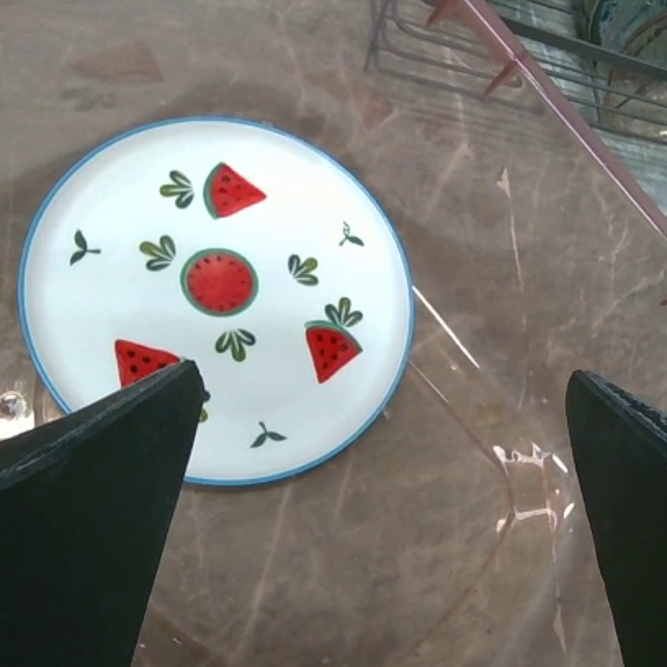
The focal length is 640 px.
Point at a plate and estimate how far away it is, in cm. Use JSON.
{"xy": [210, 241], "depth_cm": 35.8}
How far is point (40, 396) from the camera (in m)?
0.311
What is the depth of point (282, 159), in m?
0.389
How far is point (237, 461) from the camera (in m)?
0.325
